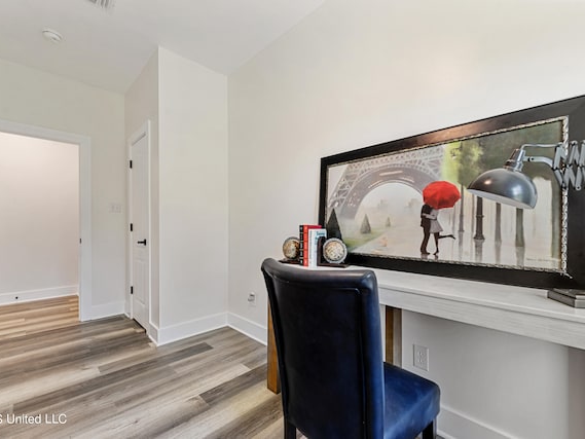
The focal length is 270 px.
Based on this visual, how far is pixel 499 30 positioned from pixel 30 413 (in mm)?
3217

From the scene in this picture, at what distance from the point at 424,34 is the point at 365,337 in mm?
1642

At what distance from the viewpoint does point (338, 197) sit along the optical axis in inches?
75.4

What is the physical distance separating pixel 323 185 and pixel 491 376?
4.73ft

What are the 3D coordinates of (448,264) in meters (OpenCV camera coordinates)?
(0.79, 0.23, 1.33)

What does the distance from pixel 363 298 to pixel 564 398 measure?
1.07 m

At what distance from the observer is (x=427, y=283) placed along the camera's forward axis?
1263 mm

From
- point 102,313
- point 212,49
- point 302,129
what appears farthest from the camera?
point 102,313

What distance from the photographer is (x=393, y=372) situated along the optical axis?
42.6 inches

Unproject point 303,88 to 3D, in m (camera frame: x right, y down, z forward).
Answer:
(0.10, -1.06, 2.22)

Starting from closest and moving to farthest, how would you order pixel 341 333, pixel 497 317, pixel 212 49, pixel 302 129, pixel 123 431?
pixel 341 333 → pixel 497 317 → pixel 123 431 → pixel 302 129 → pixel 212 49

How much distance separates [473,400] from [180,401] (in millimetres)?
1662

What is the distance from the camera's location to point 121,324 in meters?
3.13

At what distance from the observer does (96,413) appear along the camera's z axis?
165cm

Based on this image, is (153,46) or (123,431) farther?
(153,46)

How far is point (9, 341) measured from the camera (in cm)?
267

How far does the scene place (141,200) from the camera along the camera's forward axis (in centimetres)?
304

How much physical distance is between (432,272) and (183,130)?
2.54 m

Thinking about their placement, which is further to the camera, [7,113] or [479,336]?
[7,113]

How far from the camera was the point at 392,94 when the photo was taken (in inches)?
64.7

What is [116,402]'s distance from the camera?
1752 mm

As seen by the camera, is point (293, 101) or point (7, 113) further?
point (7, 113)

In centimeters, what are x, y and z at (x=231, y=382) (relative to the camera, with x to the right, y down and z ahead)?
(-42, 114, 194)
